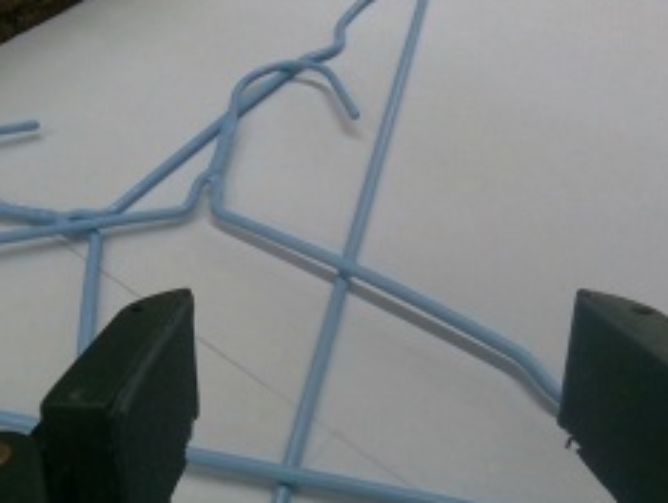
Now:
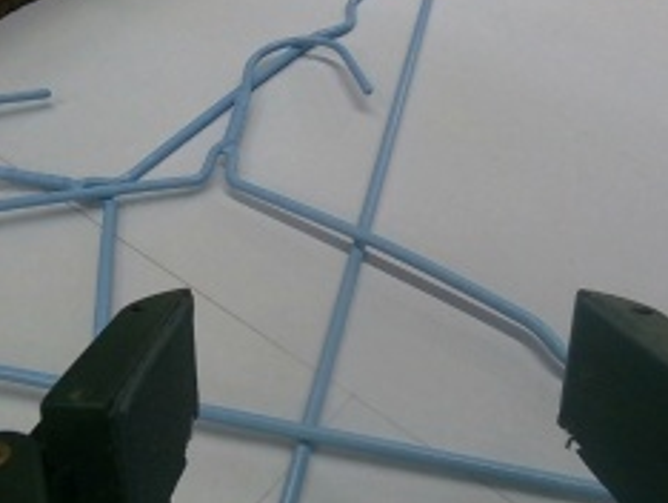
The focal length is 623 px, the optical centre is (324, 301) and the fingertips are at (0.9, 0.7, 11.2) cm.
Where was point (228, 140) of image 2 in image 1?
[214, 169]
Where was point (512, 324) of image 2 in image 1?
[499, 356]
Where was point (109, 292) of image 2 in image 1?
[92, 328]
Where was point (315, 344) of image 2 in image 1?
[298, 380]
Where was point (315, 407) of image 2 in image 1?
[297, 447]
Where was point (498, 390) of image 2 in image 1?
[484, 426]
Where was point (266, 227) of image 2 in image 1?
[251, 258]
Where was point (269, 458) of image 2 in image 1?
[249, 501]
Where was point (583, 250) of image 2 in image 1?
[575, 275]
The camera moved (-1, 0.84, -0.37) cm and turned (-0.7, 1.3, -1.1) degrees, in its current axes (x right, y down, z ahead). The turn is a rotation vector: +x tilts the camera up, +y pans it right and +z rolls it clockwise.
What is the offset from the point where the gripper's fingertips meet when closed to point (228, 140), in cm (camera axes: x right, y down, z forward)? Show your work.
Match in image 1: (214, 169)
Lens distortion: small
Without the rotation = (214, 169) rotated by (0.7, -1.3, 1.1) degrees = (202, 158)
Parallax in x = 202 − 228 = -26 px
Pixels from centre = 202 − 324 = -122 px
Depth = (focal length × move right − pixels from centre × move ahead) ÷ parallax = (623 × (-1) − (-122) × (-0.37)) ÷ (-26) = (-623 − 45.14) ÷ (-26) = -668.14 ÷ (-26) = 25.7 cm
Right of the camera = (x − centre x) × depth ÷ focal length = (228 − 324) × 25.7 ÷ 623 = -4.0 cm
Down from the camera = (y − centre y) × depth ÷ focal length = (140 − 301) × 25.7 ÷ 623 = -6.6 cm
Offset = (right, down, depth) − fingertips = (-4.0, -6.6, 25.7) − (0.9, 0.7, 11.2) = (-4.9, -7.3, 14.5) cm
Would closing now pinch that exact spot? no
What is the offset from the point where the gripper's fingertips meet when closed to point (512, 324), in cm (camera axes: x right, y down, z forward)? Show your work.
Match in image 1: (499, 356)
Lens distortion: small
Without the rotation = (499, 356) rotated by (0.7, -1.3, 1.1) degrees = (483, 351)
Parallax in x = 483 − 512 = -29 px
Pixels from centre = 483 − 324 = 159 px
Depth = (focal length × move right − pixels from centre × move ahead) ÷ parallax = (623 × (-1) − 159 × (-0.37)) ÷ (-29) = (-623 − (-58.83)) ÷ (-29) = -564.17 ÷ (-29) = 19.5 cm
Right of the camera = (x − centre x) × depth ÷ focal length = (512 − 324) × 19.5 ÷ 623 = 5.9 cm
Down from the camera = (y − centre y) × depth ÷ focal length = (324 − 301) × 19.5 ÷ 623 = 0.7 cm
Offset = (right, down, depth) − fingertips = (5.9, 0.7, 19.5) − (0.9, 0.7, 11.2) = (5.0, 0.0, 8.3) cm
Would closing now pinch that exact spot? no
